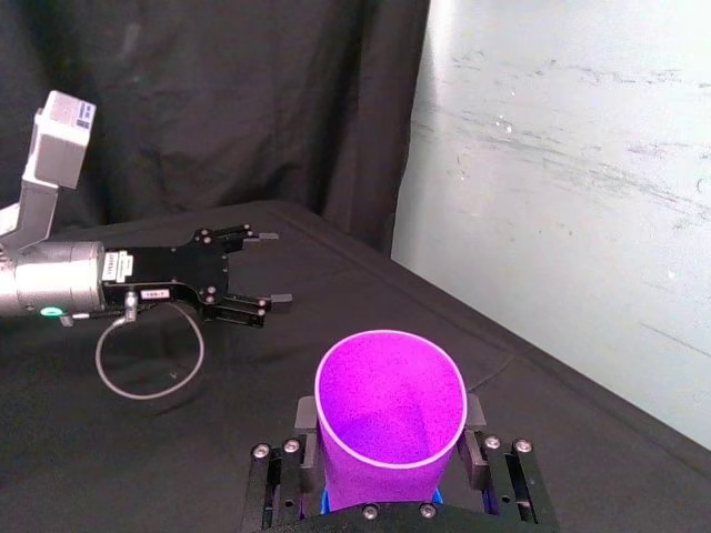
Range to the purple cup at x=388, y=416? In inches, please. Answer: I'd say 7.7 in.
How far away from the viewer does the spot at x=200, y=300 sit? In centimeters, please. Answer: 34.9 cm, roughly.
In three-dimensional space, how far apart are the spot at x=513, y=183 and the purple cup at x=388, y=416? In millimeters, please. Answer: Around 678 mm, point to point.
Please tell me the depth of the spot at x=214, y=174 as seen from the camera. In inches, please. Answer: About 31.0 in from the camera.
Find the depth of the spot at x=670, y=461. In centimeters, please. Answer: The depth is 37.7 cm.
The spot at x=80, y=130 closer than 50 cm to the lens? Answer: Yep
